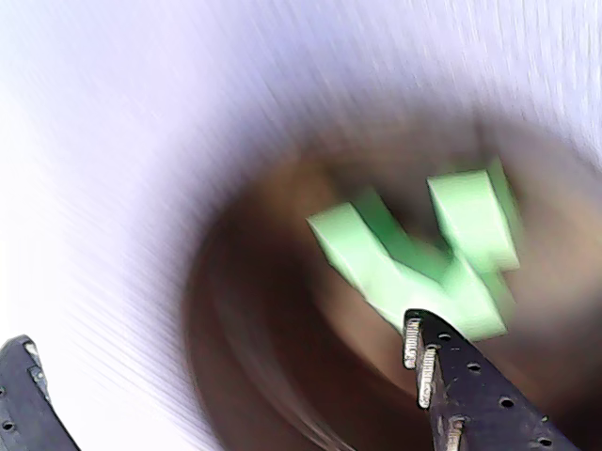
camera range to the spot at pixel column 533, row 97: 20.7 cm.
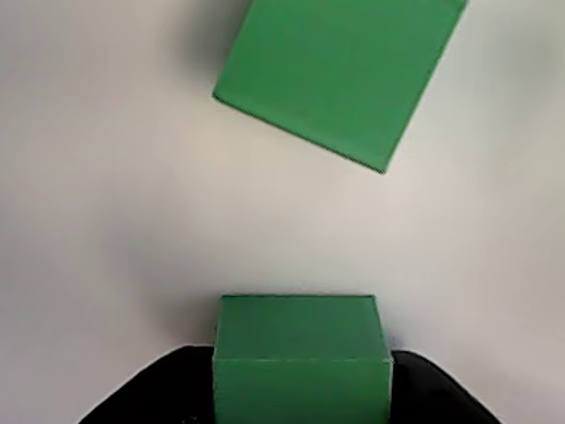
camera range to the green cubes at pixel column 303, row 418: 9.8 cm.
